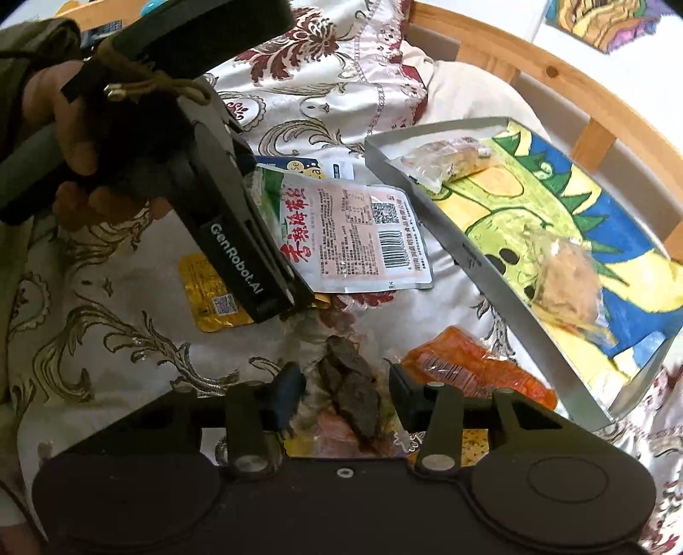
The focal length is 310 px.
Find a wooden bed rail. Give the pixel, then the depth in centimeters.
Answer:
[555,81], 30.3 centimeters

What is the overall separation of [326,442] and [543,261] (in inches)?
9.08

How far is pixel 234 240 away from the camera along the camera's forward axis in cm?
11.1

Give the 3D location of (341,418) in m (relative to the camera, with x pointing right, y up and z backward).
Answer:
(-0.001, -0.051, -0.125)

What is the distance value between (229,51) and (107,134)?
55 mm

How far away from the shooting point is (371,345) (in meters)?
0.200

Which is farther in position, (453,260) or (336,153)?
(336,153)

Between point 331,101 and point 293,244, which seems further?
point 331,101

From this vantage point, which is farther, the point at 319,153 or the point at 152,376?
the point at 319,153

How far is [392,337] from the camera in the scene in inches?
8.12

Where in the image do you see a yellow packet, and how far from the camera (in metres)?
(214,295), 0.180 metres

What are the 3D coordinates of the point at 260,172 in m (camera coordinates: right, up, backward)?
(-0.060, 0.088, -0.212)

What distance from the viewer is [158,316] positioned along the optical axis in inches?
6.57

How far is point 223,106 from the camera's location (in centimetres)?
17.1

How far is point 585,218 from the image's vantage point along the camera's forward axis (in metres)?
0.289

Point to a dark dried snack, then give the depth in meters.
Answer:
(354, 393), 0.131 meters

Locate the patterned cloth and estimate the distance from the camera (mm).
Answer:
(107,333), 150 mm

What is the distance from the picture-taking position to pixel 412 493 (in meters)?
0.048

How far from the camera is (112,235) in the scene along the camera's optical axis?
0.594 feet

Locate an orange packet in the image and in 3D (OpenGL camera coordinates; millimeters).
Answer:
(474,372), at (79, -47, -179)

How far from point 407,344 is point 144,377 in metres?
0.163

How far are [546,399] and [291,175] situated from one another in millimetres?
235
